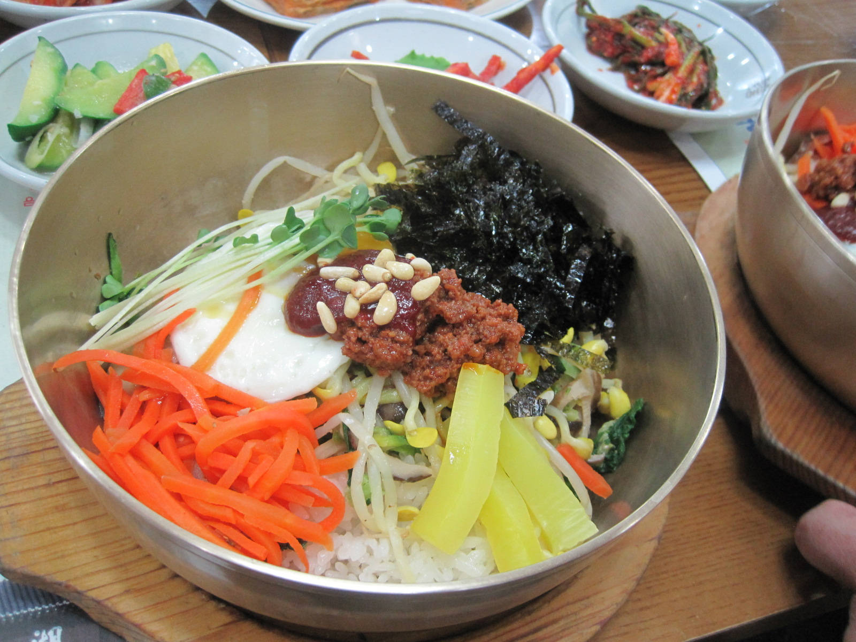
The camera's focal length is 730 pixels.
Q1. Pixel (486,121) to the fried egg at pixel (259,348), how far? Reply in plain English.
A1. The actual distance between pixel (486,121) and the fried egg at pixel (259,348) is close to 11.4 centimeters.

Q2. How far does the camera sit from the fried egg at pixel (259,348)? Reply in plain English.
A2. Along the camera's viewing axis, the fried egg at pixel (259,348) is 21.5 centimeters out.

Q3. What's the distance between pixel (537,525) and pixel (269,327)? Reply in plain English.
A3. As the crow flies, pixel (537,525) to pixel (269,327) is 9.7 centimeters.

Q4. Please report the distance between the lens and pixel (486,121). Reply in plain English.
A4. Judging by eye, pixel (486,121) is 25.9 centimeters from the camera.

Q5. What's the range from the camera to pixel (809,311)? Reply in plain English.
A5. The distance between the lens and pixel (809,311) is 22.9 centimeters.

